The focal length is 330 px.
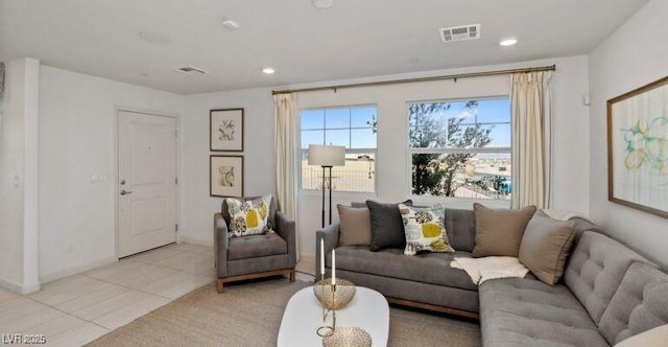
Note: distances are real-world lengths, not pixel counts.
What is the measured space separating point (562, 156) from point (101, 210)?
209 inches

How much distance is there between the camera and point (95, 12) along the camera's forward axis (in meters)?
2.30

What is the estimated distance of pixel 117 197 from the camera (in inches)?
171

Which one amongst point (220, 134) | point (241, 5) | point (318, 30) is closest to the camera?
point (241, 5)

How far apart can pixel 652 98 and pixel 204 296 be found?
3877 millimetres

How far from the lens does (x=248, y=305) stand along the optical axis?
3.04 metres

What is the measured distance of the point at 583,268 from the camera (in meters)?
2.11

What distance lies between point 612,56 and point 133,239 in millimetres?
5678

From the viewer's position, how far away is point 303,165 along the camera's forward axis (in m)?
4.55

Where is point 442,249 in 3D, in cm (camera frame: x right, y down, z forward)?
(98, 69, 301)

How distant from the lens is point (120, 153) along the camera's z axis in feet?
14.3

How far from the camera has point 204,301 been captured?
3123 mm

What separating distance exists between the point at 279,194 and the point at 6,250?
291cm

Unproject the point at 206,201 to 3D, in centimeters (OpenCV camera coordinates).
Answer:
(-199, 43, 516)

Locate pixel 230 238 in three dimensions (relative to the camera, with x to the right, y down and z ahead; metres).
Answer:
(-1.13, 0.71, 3.62)

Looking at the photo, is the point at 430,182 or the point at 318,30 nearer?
the point at 318,30

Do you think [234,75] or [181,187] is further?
[181,187]

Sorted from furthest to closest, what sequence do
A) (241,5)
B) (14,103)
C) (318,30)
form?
(14,103) → (318,30) → (241,5)

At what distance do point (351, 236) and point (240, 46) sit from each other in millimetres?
2067

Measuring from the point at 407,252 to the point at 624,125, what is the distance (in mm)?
1914

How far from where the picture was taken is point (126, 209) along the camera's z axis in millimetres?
4461

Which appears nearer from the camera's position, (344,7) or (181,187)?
(344,7)

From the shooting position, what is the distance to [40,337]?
2.52 metres
